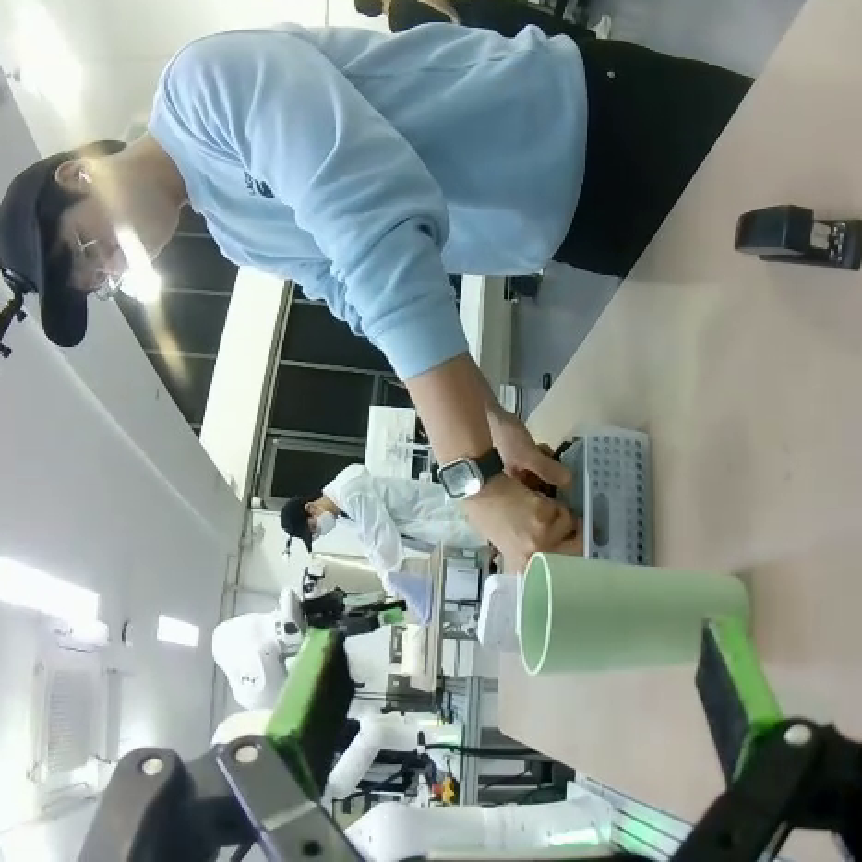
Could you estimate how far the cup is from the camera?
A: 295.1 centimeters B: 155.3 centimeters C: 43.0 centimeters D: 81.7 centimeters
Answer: C
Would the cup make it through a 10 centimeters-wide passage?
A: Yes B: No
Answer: A
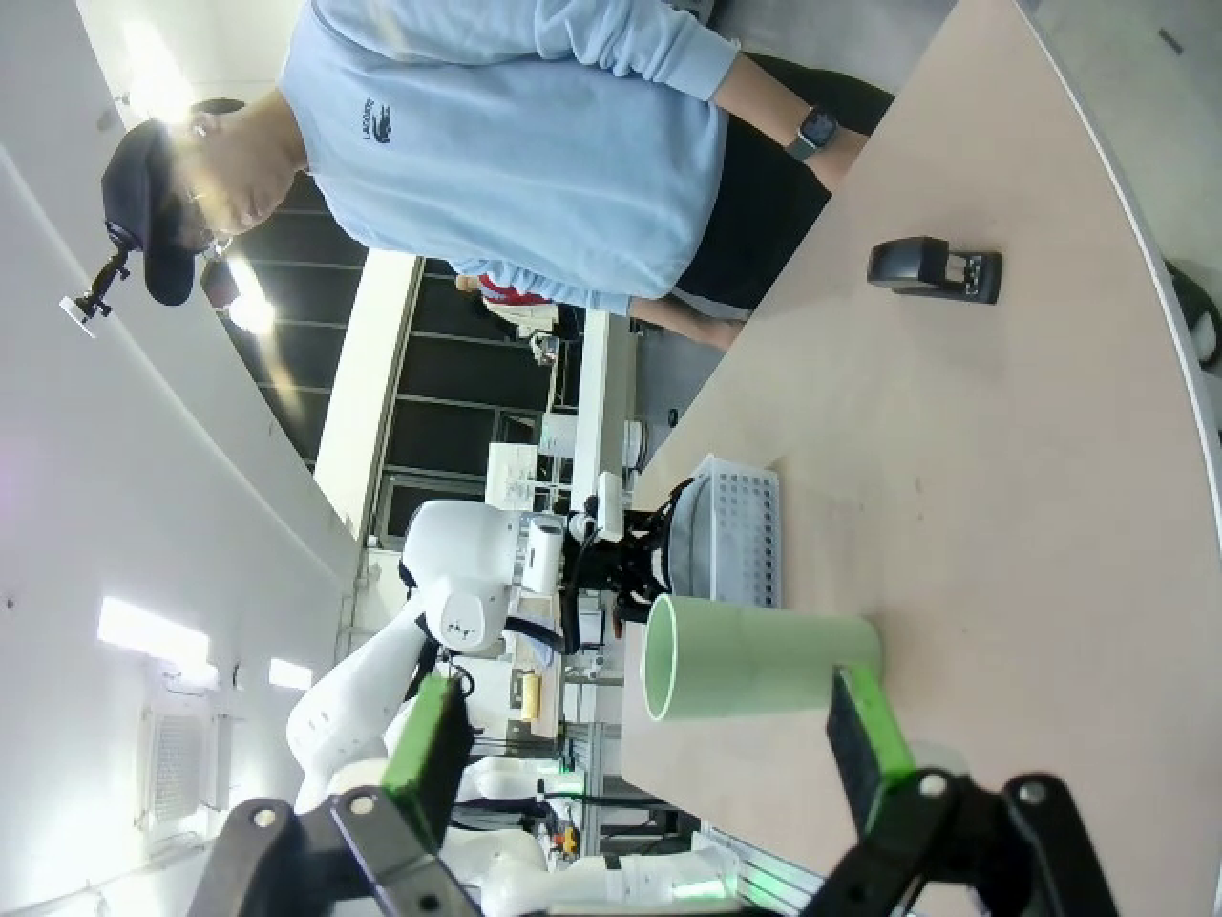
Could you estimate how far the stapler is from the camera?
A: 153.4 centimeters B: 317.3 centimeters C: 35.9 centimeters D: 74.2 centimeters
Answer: C
